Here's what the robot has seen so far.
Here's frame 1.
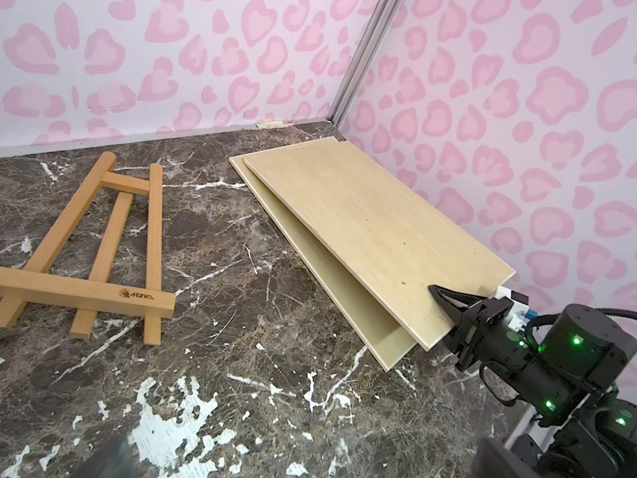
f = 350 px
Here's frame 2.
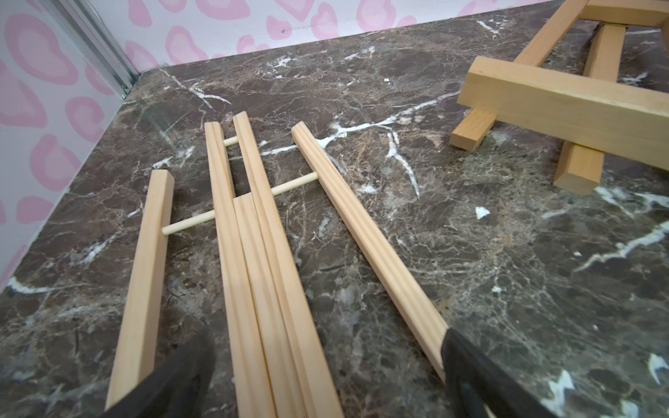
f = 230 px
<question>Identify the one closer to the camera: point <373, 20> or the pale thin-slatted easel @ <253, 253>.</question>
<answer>the pale thin-slatted easel @ <253, 253></answer>
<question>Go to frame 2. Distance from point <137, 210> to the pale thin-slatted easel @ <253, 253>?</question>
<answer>approx. 13.1 cm</answer>
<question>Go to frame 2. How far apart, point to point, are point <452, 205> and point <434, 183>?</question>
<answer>approx. 2.2 cm</answer>
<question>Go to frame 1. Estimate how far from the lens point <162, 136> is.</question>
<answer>approx. 64.3 cm</answer>
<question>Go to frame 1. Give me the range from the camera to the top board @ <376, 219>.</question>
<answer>approx. 65.2 cm</answer>
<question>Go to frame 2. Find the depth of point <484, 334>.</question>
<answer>approx. 12.9 cm</answer>
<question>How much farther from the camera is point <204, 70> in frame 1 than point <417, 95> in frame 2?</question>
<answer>39.5 cm</answer>
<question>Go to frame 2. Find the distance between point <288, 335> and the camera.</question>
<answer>approx. 12.6 cm</answer>
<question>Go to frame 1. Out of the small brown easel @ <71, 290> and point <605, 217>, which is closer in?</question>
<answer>the small brown easel @ <71, 290></answer>
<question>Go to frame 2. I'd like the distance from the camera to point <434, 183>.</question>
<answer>approx. 18.4 cm</answer>
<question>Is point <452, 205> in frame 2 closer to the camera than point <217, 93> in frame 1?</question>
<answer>yes</answer>
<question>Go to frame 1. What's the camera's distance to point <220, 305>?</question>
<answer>approx. 48.7 cm</answer>
